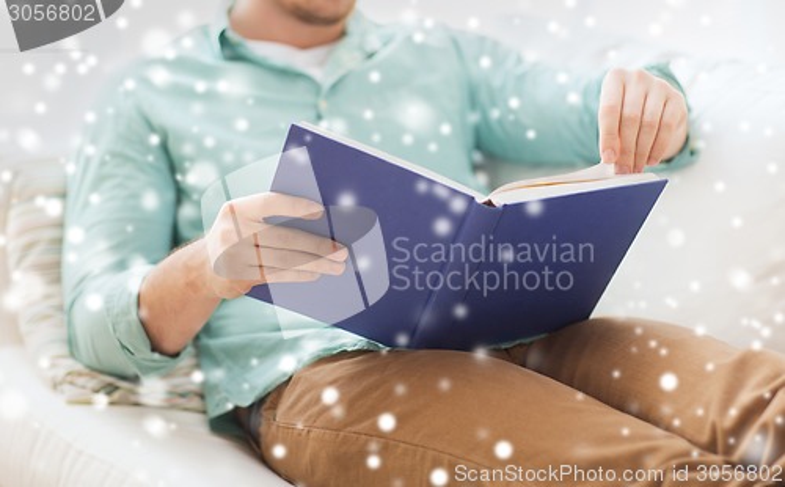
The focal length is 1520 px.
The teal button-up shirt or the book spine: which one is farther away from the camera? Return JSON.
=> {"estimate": "teal button-up shirt"}
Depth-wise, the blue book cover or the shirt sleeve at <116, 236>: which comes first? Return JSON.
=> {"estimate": "blue book cover"}
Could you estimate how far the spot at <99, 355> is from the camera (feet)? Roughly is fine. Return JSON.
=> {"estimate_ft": 5}
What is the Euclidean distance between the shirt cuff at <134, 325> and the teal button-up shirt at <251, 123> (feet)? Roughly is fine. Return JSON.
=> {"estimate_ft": 1}
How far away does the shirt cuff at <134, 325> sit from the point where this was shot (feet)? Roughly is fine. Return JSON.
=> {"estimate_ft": 5}
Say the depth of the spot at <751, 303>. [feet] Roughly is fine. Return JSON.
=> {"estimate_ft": 5}
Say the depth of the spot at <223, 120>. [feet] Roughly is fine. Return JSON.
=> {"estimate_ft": 6}
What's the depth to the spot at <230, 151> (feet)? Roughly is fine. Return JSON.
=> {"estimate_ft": 5}
